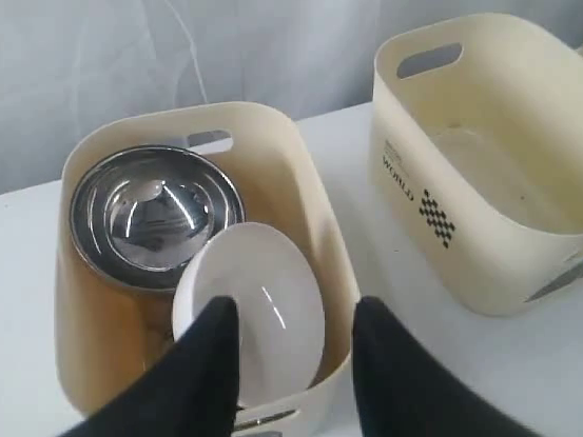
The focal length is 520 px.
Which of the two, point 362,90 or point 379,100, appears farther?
point 362,90

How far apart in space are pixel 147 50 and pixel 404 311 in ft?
1.22

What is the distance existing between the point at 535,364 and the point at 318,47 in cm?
40.8

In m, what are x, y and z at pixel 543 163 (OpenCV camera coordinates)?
(0.255, -0.056, 0.530)

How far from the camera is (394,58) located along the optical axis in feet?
1.62

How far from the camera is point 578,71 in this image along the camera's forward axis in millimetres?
466

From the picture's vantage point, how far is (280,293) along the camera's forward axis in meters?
0.35

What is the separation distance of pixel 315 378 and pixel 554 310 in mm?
266

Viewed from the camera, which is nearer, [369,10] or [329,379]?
[329,379]

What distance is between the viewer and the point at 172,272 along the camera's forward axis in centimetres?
36.4

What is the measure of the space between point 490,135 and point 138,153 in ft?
1.30

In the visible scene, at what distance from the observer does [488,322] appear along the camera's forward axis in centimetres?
47.3

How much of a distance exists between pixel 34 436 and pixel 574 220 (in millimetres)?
514

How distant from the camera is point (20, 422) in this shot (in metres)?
0.42

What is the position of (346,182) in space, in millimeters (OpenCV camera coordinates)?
(61, -40, 574)

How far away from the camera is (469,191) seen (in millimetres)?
378

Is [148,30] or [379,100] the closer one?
[379,100]

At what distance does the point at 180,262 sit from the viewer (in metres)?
0.37

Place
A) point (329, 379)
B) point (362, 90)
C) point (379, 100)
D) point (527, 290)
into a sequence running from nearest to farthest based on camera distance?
point (329, 379), point (527, 290), point (379, 100), point (362, 90)

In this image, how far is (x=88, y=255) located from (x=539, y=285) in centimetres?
33.8

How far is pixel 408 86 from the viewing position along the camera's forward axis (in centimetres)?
54.2

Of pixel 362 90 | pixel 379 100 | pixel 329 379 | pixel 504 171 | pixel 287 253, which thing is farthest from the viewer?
pixel 362 90

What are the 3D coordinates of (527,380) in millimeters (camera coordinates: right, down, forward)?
(195, 134, 441)
